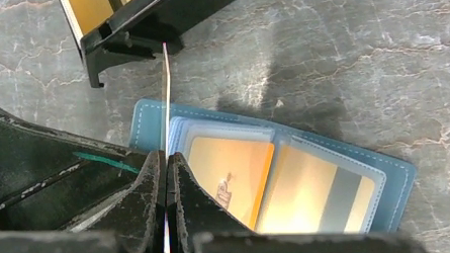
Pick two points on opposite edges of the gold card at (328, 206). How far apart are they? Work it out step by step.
True size: about 5.3 cm
Edges: (269, 187), (364, 218)
Size in pixels = sqrt((364 - 269)^2 + (218 - 187)^2) = 100 px
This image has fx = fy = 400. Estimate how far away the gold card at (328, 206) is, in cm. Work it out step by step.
Depth = focal length * true size / size in pixels = 400 * 5.3 / 100 = 21.2 cm
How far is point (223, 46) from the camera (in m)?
0.250
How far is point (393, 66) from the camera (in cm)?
20.6
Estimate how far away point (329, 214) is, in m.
0.220
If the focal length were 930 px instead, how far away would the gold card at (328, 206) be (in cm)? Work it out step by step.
Depth = focal length * true size / size in pixels = 930 * 5.3 / 100 = 49.3 cm
